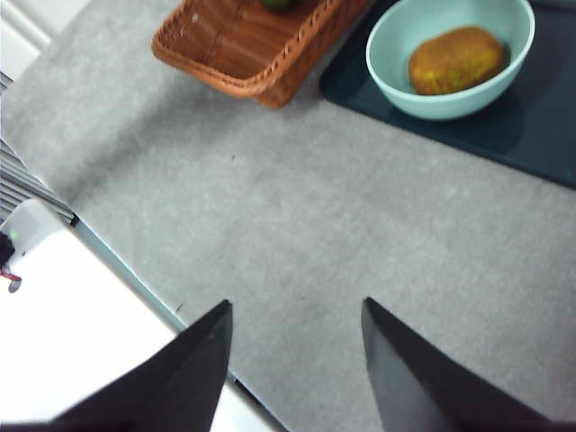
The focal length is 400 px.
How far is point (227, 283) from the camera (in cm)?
35.6
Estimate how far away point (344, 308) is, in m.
0.309
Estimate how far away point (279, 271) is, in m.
0.342
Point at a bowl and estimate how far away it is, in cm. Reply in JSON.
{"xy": [412, 22], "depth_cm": 35.0}
